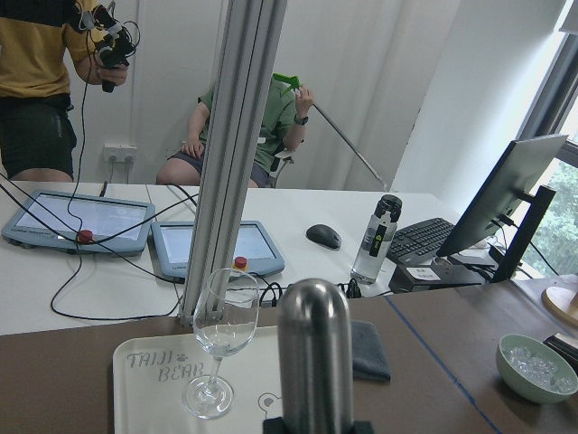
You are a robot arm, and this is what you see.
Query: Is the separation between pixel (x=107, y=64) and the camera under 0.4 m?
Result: no
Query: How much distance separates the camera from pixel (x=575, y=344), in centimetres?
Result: Somewhere near 84.7 cm.
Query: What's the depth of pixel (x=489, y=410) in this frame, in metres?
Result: 0.679 m or so.
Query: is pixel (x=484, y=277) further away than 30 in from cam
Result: yes
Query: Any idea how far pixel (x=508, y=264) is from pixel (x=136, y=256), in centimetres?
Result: Roughly 97.4 cm.
